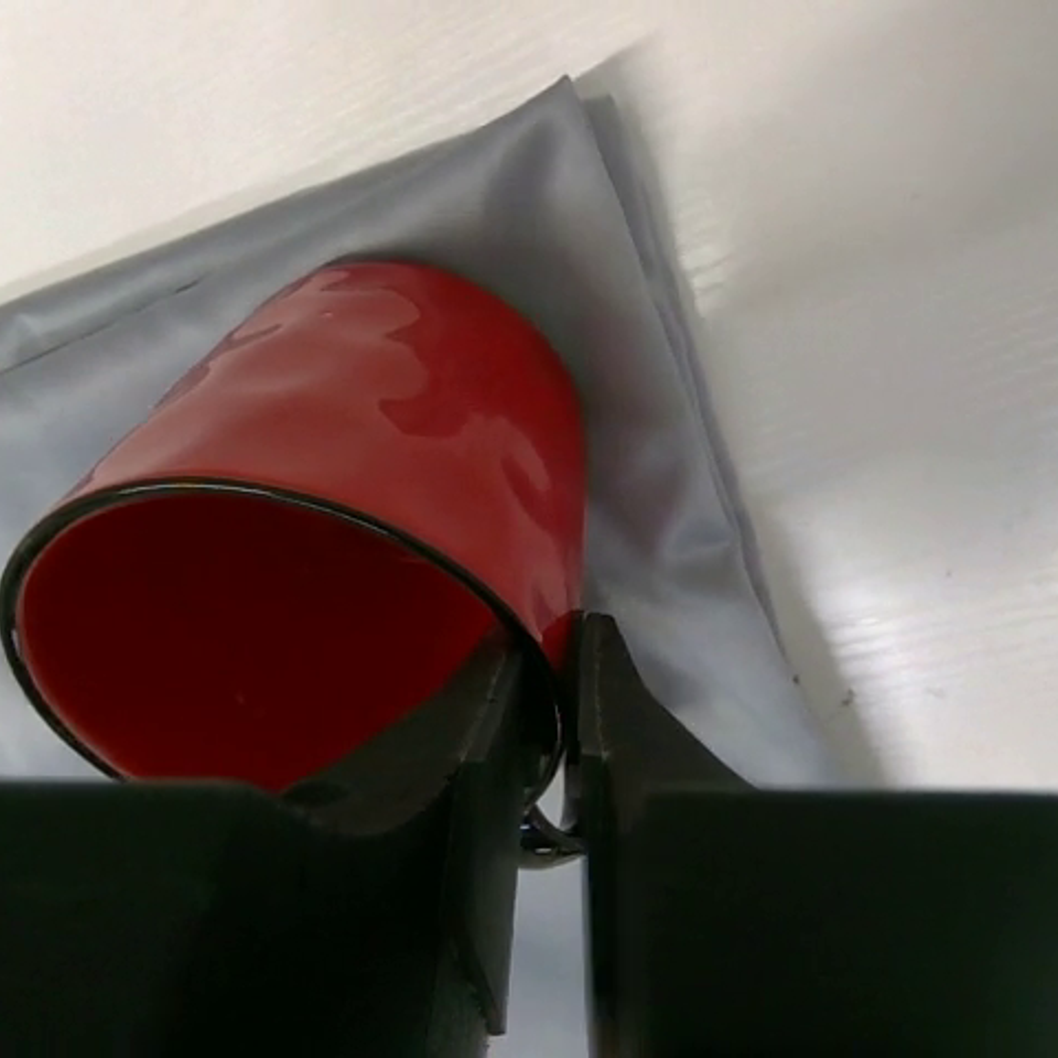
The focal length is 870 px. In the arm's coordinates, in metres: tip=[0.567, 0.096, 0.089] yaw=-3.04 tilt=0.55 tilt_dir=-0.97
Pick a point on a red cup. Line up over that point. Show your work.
Red cup: at (347, 497)
Where the gripper would land: (637, 513)
Gap right in the picture: about -0.021 m
Gap up in the picture: about 0.033 m
Picture right, in the arm's axes = (cos(yaw), sin(yaw)) = (cos(-3.04), sin(-3.04)) = (-0.995, -0.101)
Picture up, in the arm's axes = (-sin(yaw), cos(yaw)) = (0.101, -0.995)
Move = gap right * picture right + gap up * picture up = -0.021 * (-0.995, -0.101) + 0.033 * (0.101, -0.995) = (0.024, -0.031) m
New position = tip + move = (0.567, 0.096) + (0.024, -0.031) = (0.591, 0.065) m
Length of the move = sqrt(0.024^2 + (-0.031)^2) = 0.039 m
Already lined up (within 0.02 m)? 0.039 >= 0.02, so no
